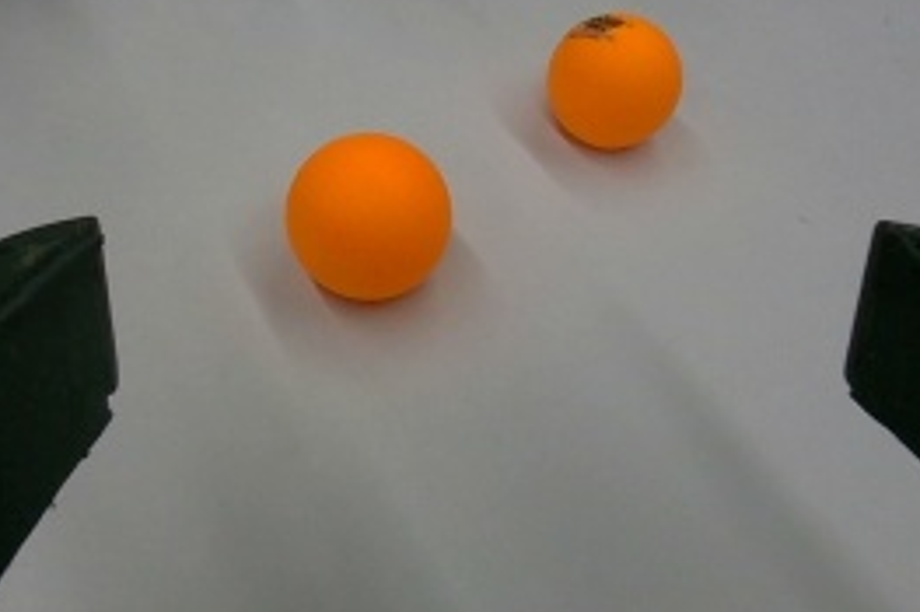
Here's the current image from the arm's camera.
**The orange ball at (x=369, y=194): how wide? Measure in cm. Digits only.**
3.7

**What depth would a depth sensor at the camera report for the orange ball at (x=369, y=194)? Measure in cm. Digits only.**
16.8

